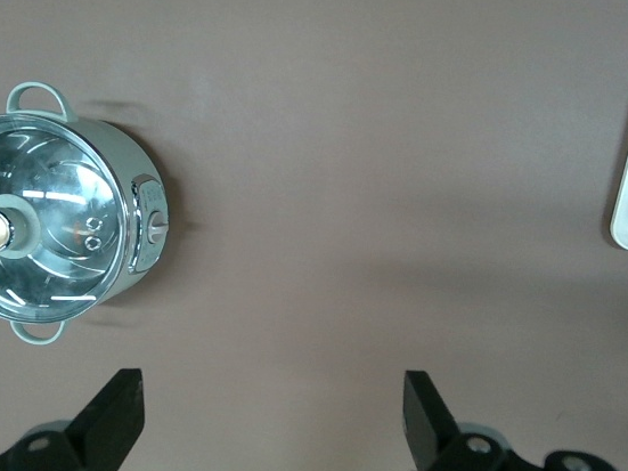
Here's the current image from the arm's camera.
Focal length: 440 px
How far do you reckon the surface at (15, 227) is from the lidded pot @ (40, 230), in centimetres?
2.8 cm.
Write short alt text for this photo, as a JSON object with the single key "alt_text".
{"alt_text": "A pale electric pot with a clear lid on a plain beige-grey surface, with two black gripper fingers at the bottom and a white object partly visible at the right edge."}
What's the distance from my viewpoint to the lidded pot @ (40, 230), in centimetres?
46.8 cm.
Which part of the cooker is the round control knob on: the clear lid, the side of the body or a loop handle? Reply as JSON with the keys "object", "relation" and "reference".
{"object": "control knob", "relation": "on", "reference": "side of the body"}
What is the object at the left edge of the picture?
It is a pale electric cooking pot with a clear lid and a control dial.
What depth would a depth sensor at the camera report for the surface at (402, 90), in centimetres?
57.7 cm.
